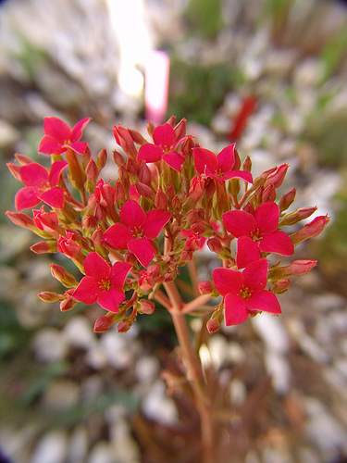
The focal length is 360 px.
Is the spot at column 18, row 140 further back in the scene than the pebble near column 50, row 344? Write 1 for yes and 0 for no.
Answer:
1
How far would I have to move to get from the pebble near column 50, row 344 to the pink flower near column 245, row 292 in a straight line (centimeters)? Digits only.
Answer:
17.2
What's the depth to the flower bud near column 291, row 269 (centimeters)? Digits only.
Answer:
7.1
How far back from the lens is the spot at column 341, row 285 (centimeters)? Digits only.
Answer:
25.1
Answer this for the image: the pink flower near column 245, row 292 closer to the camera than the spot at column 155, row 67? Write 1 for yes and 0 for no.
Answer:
1
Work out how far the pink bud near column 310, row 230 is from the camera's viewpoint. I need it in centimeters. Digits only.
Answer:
7.2
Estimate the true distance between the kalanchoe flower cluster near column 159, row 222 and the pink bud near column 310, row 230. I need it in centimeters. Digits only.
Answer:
3.0
